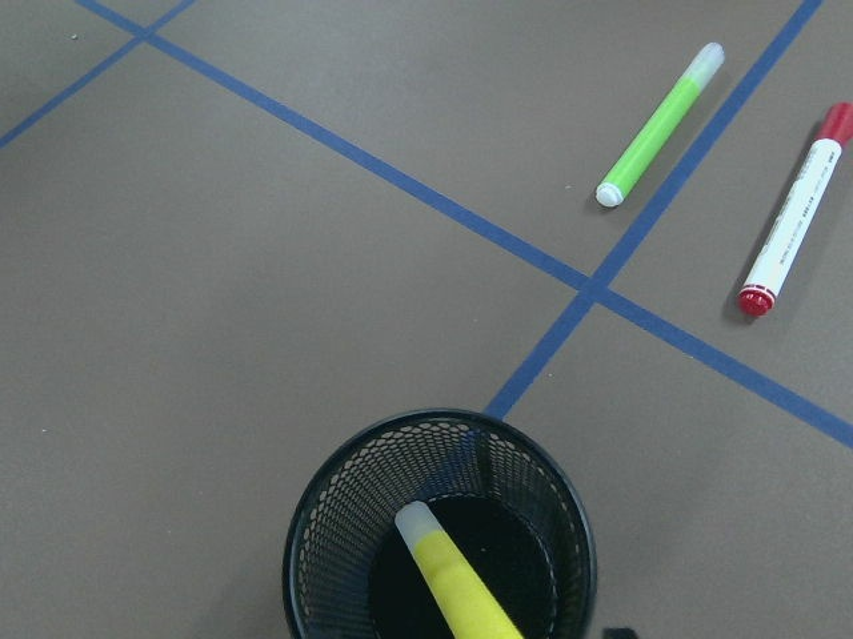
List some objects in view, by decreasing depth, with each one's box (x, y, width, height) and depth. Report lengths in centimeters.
1. green marker: [596, 43, 128, 165]; 33.7 cm
2. red and white marker: [738, 103, 115, 214]; 29.4 cm
3. black mesh cup: [283, 409, 313, 230]; 26.7 cm
4. yellow marker: [395, 502, 127, 137]; 18.7 cm

